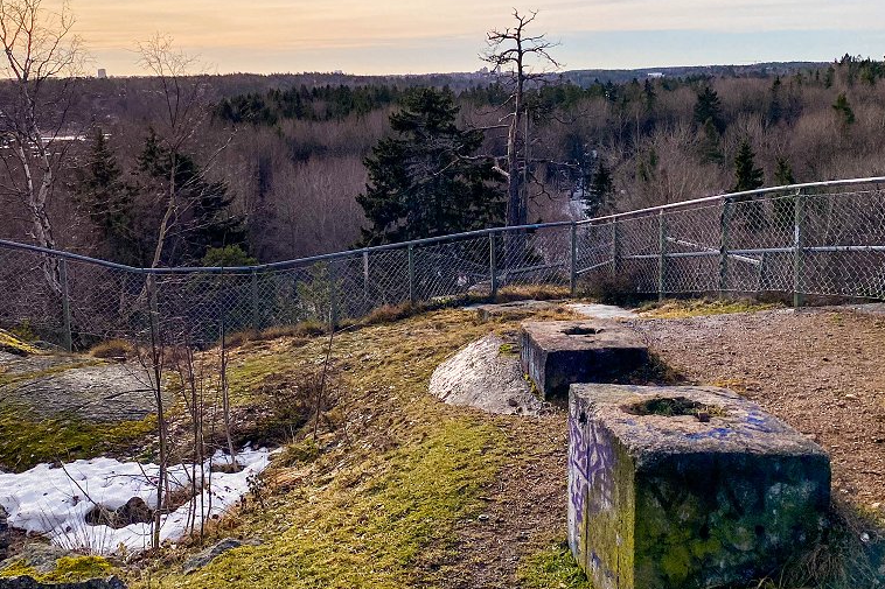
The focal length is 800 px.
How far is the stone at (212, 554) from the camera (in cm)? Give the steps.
Opposite edges: (182, 570), (238, 539)
Physical size ≈ 30.8 cm
Size in the image = √((238 − 182)² + (570 − 539)²) = 64 px
Depth = focal length × physical size / size in the image = 800 × 30.8 / 64 = 385.0 cm
